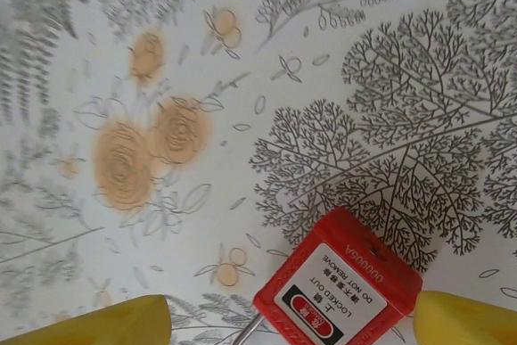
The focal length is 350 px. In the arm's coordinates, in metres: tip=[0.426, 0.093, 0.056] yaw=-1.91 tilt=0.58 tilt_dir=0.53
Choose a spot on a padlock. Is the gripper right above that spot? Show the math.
Padlock: pixel (343, 288)
Going straight down, the gripper lands at: (321, 281)
Offset right in the picture ≈ 0.007 m
Offset up in the picture ≈ -0.001 m
Picture right, in the arm's axes = (cos(yaw), sin(yaw)) = (cos(-1.91), sin(-1.91)) = (-0.333, -0.943)
Picture up, in the arm's axes = (-sin(yaw), cos(yaw)) = (0.943, -0.333)
Move = offset right · picture right + offset up · picture up = 0.007 · (-0.333, -0.943) + (-0.001) · (0.943, -0.333) = (-0.003, -0.006) m
Goal = tip + move = (0.426, 0.093) + (-0.003, -0.006) = (0.423, 0.087) m
Length of the move = √((-0.003)² + (-0.006)²) = 0.007 m
Lined up (within 0.02 m)? 0.007 < 0.02, so yes
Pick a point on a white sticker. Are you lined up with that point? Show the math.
White sticker: pixel (327, 299)
Going straight down, the gripper lands at: (321, 281)
Offset right in the picture ≈ 0.002 m
Offset up in the picture ≈ -0.006 m
Picture right, in the arm's axes = (cos(yaw), sin(yaw)) = (cos(-1.91), sin(-1.91)) = (-0.333, -0.943)
Picture up, in the arm's axes = (-sin(yaw), cos(yaw)) = (0.943, -0.333)
Move = offset right · picture right + offset up · picture up = 0.002 · (-0.333, -0.943) + (-0.006) · (0.943, -0.333) = (-0.006, 0.000) m
Goal = tip + move = (0.426, 0.093) + (-0.006, 0.000) = (0.420, 0.093) m
Length of the move = √((-0.006)² + 0.000²) = 0.006 m
Lined up (within 0.02 m)? 0.006 < 0.02, so yes
